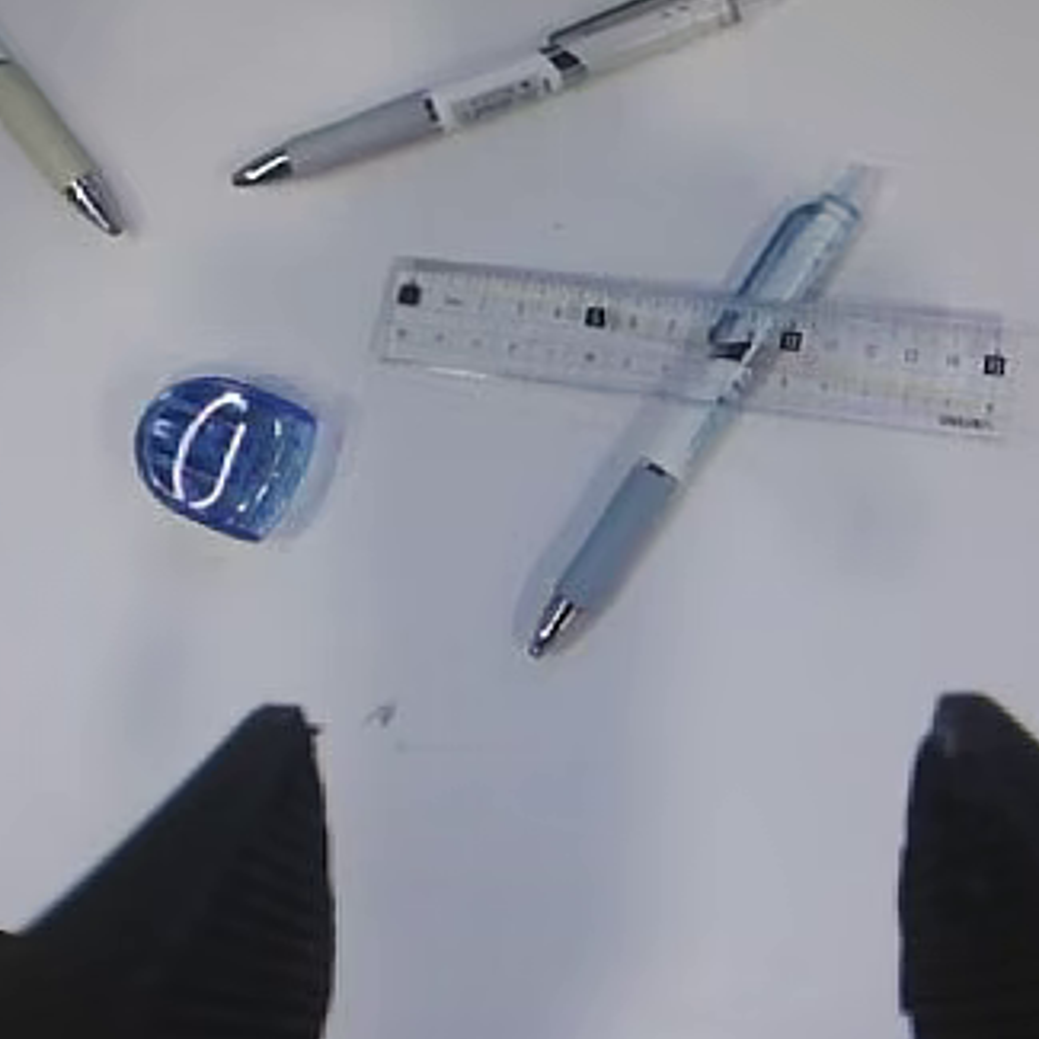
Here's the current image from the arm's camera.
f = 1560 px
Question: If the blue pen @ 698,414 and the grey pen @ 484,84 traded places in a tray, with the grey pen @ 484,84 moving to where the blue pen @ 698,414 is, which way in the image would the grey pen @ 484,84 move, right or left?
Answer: Right.

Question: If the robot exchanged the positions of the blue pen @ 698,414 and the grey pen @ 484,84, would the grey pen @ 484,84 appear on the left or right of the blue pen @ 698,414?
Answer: Right.

